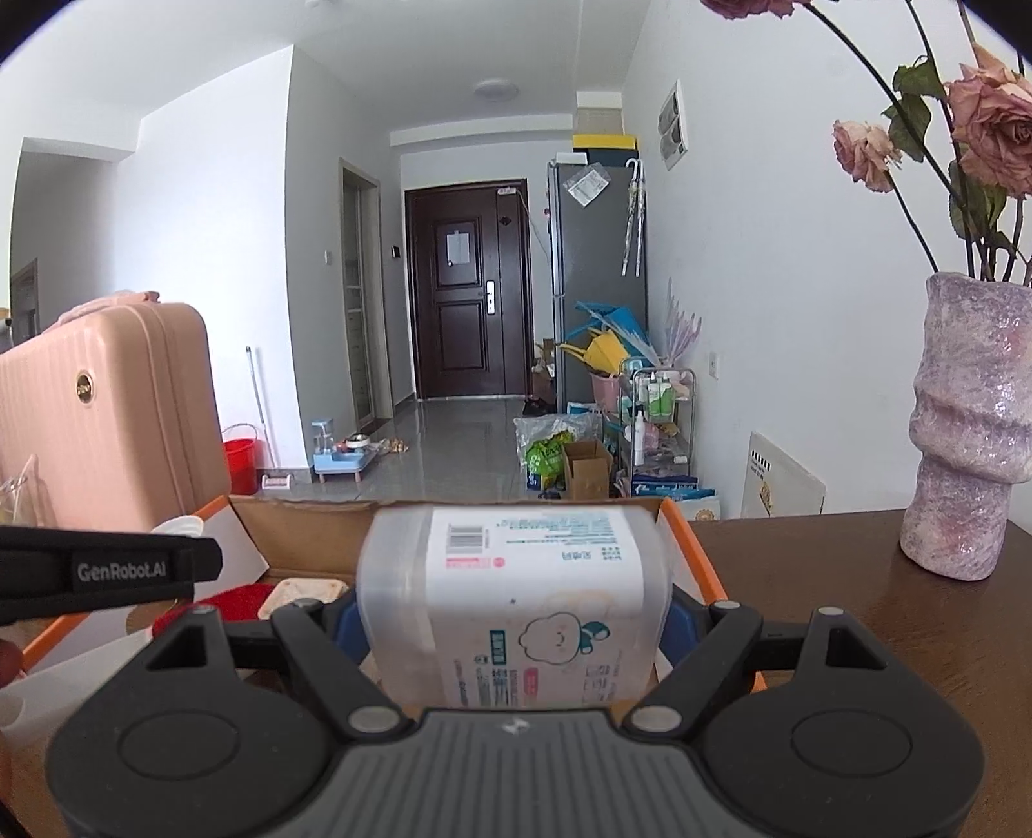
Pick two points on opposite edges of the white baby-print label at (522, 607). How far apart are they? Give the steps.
Physical size ~ 4.9 cm
Opposite edges: (428, 608), (641, 607)
Size in the image = sqrt((641 - 428)**2 + (608 - 607)**2) = 213 px
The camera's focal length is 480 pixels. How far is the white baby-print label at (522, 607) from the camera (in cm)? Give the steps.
Distance from the camera = focal length * physical size / size in the image = 480 * 4.9 / 213 = 11.0 cm
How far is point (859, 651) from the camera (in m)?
0.067
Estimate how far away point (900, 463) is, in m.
0.597
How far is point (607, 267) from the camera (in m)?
2.589
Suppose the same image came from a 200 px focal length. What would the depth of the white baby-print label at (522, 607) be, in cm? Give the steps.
Distance from the camera = focal length * physical size / size in the image = 200 * 4.9 / 213 = 4.6 cm
